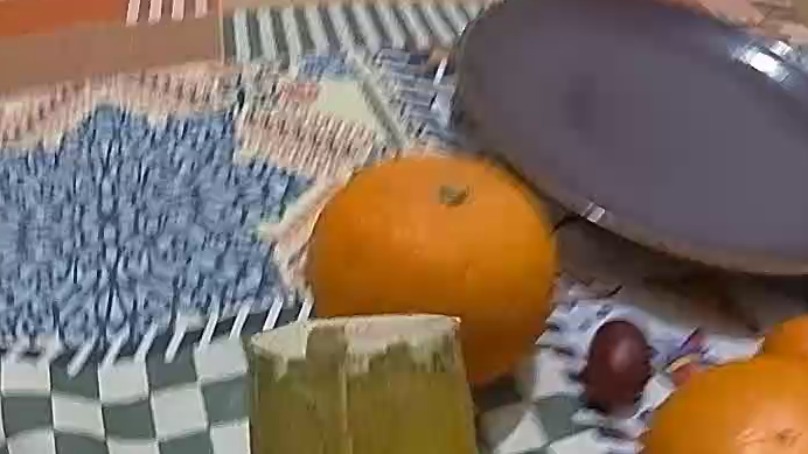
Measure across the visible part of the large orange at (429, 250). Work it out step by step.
Actual size ≈ 6.4 cm
Edge pixels: (325, 203), (551, 306)
Size in pixels = √((551 − 325)² + (306 − 203)²) = 248 px
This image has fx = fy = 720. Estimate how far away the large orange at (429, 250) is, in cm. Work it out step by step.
Distance = focal length × actual size / size in pixels = 720 × 6.4 / 248 = 18.6 cm
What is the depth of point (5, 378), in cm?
18.3
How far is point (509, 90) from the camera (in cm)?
27.4
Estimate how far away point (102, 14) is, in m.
0.673
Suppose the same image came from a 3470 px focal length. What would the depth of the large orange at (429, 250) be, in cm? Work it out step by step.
Distance = focal length × actual size / size in pixels = 3470 × 6.4 / 248 = 89.5 cm
